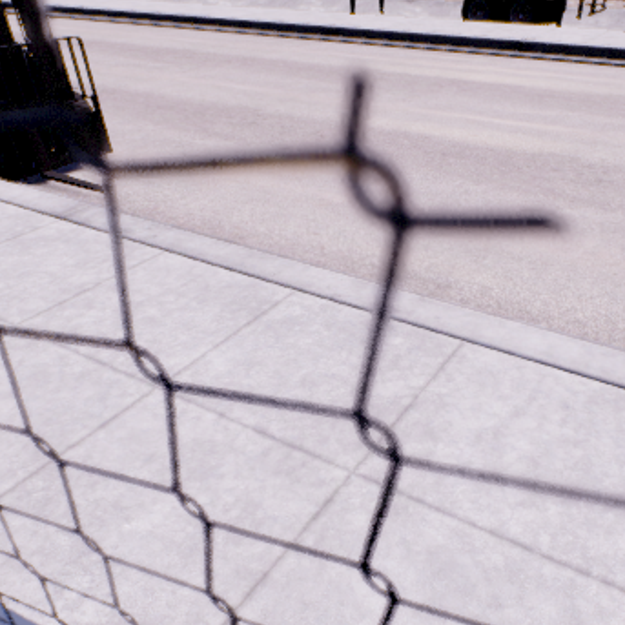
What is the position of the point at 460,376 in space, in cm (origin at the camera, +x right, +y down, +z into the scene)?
(82, 36, 313)

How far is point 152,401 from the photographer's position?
3146 millimetres

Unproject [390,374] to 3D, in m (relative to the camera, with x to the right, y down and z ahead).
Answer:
(0.45, 0.36, 3.19)

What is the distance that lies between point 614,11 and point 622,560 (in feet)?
72.9

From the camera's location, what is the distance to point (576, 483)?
2.40 metres

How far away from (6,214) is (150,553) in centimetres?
424

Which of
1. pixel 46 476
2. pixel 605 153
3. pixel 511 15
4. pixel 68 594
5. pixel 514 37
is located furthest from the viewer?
pixel 511 15

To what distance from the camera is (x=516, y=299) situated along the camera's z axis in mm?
4314

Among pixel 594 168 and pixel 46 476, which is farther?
pixel 594 168

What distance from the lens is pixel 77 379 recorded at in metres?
3.37

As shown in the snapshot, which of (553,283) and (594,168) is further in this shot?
(594,168)

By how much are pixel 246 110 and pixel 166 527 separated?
27.6 feet

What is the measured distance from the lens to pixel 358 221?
18.9ft

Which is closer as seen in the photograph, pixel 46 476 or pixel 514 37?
pixel 46 476

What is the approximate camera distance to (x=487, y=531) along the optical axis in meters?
2.23

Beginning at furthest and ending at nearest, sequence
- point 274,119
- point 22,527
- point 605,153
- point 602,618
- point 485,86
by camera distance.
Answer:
point 485,86, point 274,119, point 605,153, point 22,527, point 602,618

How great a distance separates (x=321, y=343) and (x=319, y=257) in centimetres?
174

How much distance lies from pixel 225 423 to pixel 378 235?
2.99 m

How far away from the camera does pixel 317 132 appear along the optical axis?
856cm

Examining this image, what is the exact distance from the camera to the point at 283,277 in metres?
4.21

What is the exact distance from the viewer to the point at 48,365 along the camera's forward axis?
3510 mm

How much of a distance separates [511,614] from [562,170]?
5.99 m

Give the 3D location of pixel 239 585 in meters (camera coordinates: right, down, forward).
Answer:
(-0.27, 1.04, 2.13)
